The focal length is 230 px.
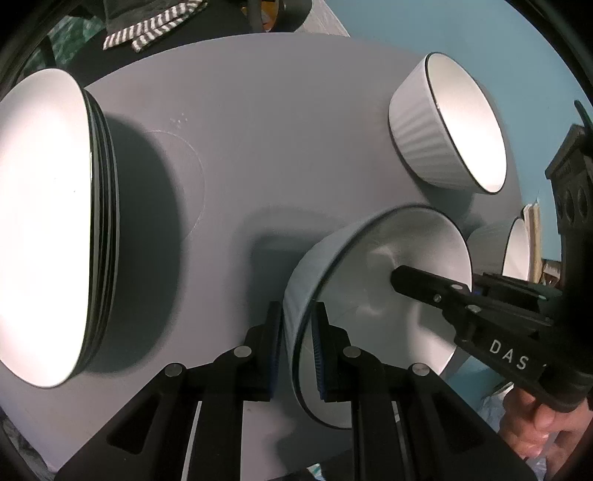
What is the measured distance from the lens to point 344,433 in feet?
0.49

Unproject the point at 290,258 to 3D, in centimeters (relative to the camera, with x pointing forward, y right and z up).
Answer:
(12.5, -0.3, -0.4)

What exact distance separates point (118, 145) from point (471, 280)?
0.704 ft

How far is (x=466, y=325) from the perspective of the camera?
0.07 meters

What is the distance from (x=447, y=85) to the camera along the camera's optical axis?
0.382 ft

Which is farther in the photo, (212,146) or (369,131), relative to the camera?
(369,131)

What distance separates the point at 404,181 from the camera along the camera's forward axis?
148 mm

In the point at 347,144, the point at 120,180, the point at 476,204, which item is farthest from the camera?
the point at 476,204

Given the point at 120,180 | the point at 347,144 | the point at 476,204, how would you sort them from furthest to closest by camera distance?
the point at 476,204 > the point at 347,144 > the point at 120,180

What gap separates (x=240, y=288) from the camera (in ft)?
0.38

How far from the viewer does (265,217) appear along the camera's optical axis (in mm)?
119

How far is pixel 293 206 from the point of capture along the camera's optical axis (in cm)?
12.3

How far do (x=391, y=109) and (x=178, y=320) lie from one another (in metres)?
0.19

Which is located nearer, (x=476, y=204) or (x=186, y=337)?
(x=186, y=337)

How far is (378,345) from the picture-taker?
13.6 centimetres

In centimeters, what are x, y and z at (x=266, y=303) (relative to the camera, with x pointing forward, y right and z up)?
(12.2, -1.6, -2.9)

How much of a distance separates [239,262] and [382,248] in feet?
0.26

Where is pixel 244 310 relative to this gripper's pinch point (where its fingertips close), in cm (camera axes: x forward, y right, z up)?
(-1.2, -2.8, 0.2)

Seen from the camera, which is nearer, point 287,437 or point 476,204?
point 287,437

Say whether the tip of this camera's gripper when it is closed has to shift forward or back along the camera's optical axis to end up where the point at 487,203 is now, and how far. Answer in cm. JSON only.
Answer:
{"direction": "forward", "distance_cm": 6.2}

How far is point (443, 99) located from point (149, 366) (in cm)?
29.0

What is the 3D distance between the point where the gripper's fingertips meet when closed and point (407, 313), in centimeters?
7.3

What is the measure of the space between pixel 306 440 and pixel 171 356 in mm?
128

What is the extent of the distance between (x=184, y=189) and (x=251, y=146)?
4.2 cm

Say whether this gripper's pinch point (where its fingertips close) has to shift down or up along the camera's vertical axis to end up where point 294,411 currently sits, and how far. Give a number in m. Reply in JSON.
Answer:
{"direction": "down", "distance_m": 0.080}

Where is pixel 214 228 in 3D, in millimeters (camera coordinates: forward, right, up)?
(111, -42, 11)

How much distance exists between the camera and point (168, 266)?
10.4 centimetres
